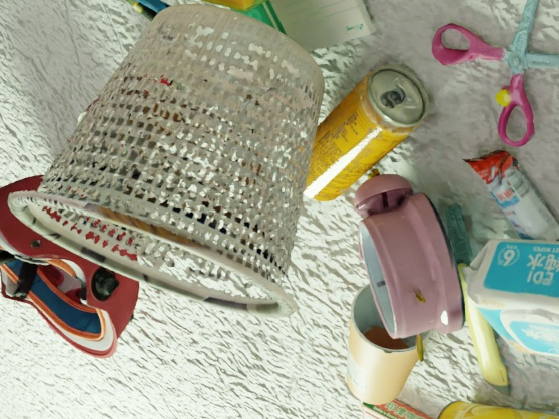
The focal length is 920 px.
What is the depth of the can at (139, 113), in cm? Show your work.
Opposite edges: (74, 132), (188, 132)
Physical span across the view ≈ 11.4 cm
Apparent span = 188 - 74 = 114 px
Depth = focal length · physical span / apparent span = 920 · 11.4 / 114 = 92.0 cm
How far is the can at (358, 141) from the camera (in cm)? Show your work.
Opposite edges: (417, 79), (304, 194)
Physical span across the view ≈ 13.4 cm
Apparent span = √((417 - 304)² + (194 - 79)²) = 161 px
Depth = focal length · physical span / apparent span = 920 · 13.4 / 161 = 76.6 cm
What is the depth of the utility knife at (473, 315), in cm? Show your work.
Opposite edges: (447, 205), (499, 390)
Physical span across the view ≈ 16.8 cm
Apparent span = √((499 - 447)² + (390 - 205)²) = 192 px
Depth = focal length · physical span / apparent span = 920 · 16.8 / 192 = 80.5 cm
